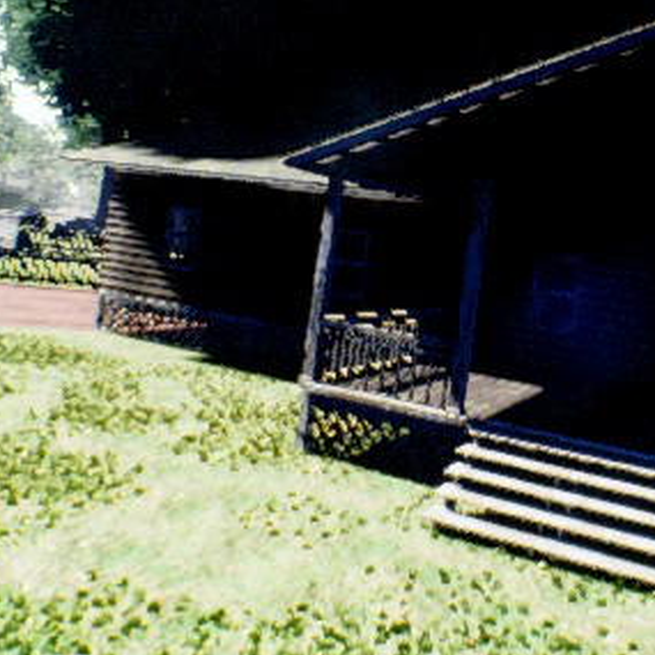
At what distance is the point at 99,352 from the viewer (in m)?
18.0

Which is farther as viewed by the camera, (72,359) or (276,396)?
(72,359)

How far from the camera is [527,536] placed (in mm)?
8845

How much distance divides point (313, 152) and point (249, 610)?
649cm

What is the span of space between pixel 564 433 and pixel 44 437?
744cm

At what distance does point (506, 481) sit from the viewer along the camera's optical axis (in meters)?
9.50

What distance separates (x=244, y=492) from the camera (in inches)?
401

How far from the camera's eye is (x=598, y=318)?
14250 mm

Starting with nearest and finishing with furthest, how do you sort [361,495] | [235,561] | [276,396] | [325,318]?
[235,561]
[361,495]
[325,318]
[276,396]

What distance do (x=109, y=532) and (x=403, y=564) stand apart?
3128 mm

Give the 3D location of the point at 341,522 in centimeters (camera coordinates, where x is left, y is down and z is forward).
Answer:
(-27, 228, 939)

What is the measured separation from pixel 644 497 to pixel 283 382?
31.6 feet

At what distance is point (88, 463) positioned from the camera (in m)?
10.9

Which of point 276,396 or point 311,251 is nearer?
point 276,396

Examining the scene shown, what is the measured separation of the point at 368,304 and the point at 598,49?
9192mm

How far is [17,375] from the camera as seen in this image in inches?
603

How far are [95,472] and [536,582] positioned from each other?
18.5ft

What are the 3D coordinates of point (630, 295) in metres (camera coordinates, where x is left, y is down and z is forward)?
(-6.06, -0.62, 13.88)

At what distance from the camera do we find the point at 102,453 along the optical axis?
11309 millimetres

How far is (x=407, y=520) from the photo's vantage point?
31.3ft

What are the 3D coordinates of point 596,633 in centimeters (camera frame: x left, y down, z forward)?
(-260, 286, 713)

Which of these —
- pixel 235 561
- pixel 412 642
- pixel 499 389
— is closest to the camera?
pixel 412 642
